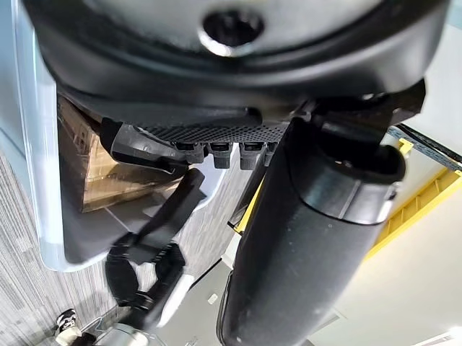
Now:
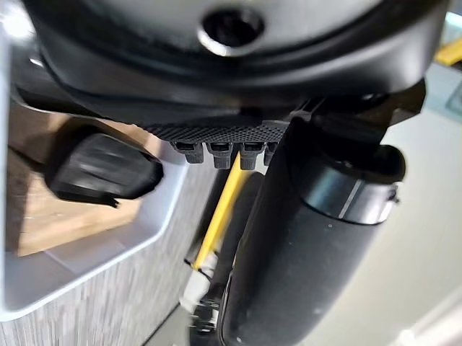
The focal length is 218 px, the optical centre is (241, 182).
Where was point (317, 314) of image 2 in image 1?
on the gripper
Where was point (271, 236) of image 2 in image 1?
on the gripper
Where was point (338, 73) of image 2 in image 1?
on the gripper
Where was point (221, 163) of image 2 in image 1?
on the gripper
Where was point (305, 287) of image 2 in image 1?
on the gripper
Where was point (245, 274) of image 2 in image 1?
on the gripper
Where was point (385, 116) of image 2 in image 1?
on the gripper
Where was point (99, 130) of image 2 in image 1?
hidden
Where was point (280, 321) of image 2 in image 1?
on the gripper
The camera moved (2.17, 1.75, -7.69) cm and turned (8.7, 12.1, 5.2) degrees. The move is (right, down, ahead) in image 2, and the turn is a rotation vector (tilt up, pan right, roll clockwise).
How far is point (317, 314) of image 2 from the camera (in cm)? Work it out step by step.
In image 1: it moves with the camera, so can't triangulate
Depth by eye ≈ 7.1 cm
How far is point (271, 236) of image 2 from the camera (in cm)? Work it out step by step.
In image 1: it moves with the camera, so can't triangulate
Depth by eye ≈ 6.2 cm
